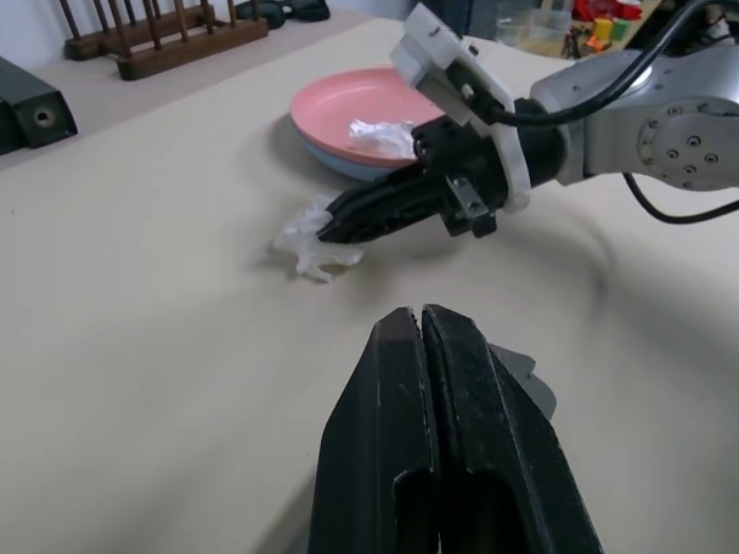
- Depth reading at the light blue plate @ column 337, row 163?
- Somewhere near 35.7 cm.
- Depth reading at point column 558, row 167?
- Somewhere near 27.0 cm.
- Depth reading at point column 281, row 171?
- Somewhere near 38.1 cm.
